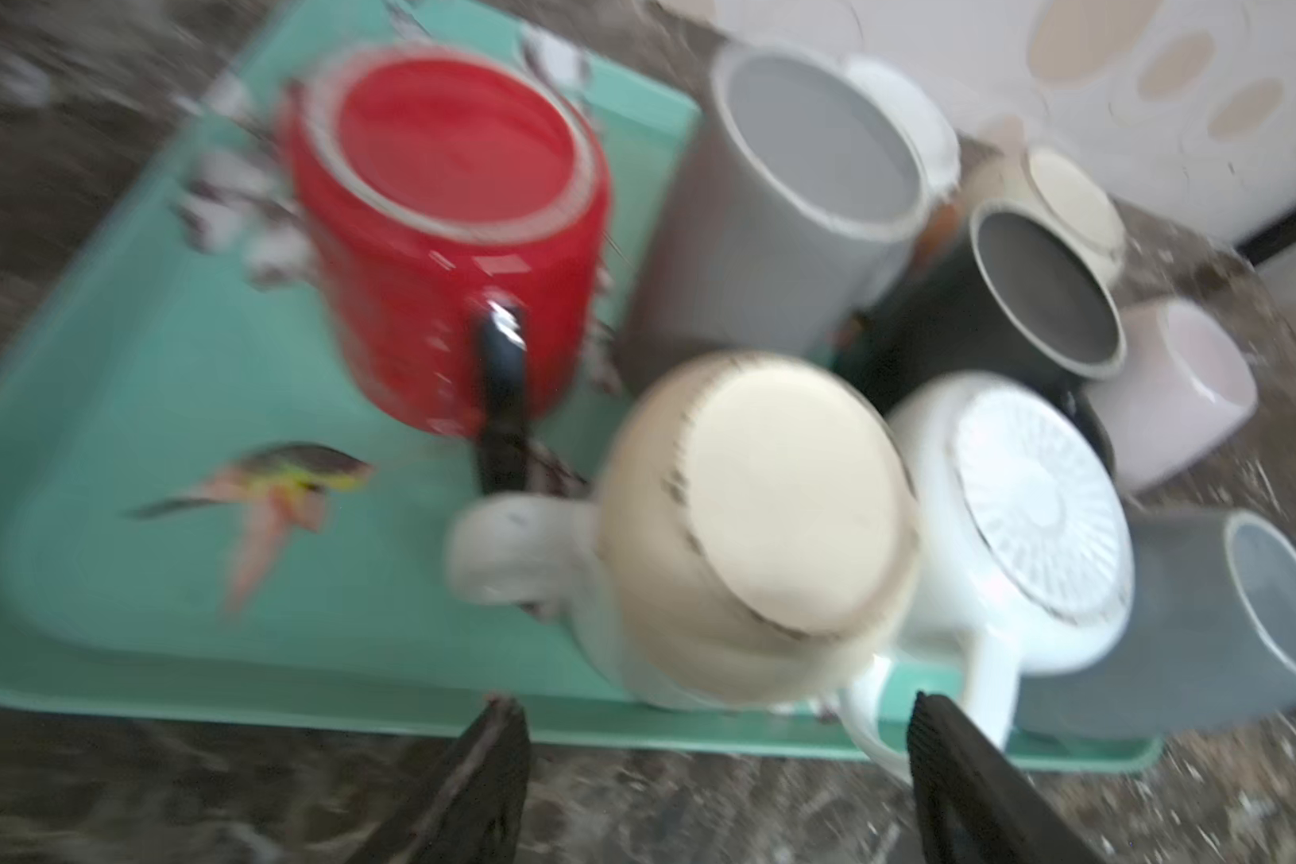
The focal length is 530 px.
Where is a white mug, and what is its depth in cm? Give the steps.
Location: (1181, 395)
Edge pixels: (1135, 306), (1197, 460)
Apparent size = sqrt((1197 - 1135)^2 + (460 - 306)^2) = 166 px
Physical size: about 7.5 cm
Distance = focal length * physical size / apparent size = 530 * 7.5 / 166 = 23.9 cm
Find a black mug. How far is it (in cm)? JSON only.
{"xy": [1007, 309], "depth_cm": 19.9}
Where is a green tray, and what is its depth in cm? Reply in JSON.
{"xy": [170, 369], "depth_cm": 17.0}
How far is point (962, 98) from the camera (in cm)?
49.8
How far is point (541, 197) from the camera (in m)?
0.146
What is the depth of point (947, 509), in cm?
16.3
